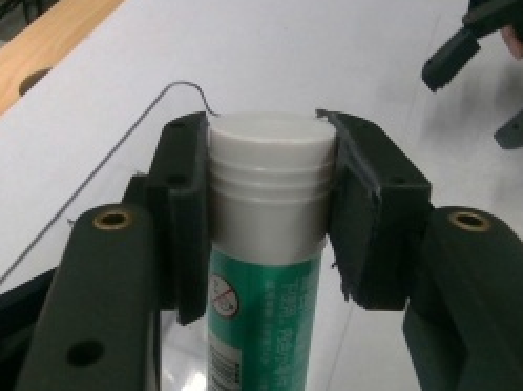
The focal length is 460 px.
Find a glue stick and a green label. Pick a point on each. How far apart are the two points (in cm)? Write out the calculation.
Glue stick: at (269, 148), depth ≈ 8.5 cm
Green label: at (261, 295), depth ≈ 9.3 cm
Difference in the image plane ≈ 2.9 cm
Depth difference = 9.3 − 8.5 = 0.8 cm
Distance = √(difference in the image plane² + depth difference²) = √(2.9² + 0.8²) = 3.0 cm
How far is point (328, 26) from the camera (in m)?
0.426
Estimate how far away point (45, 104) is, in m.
0.379
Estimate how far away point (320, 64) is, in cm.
38.9
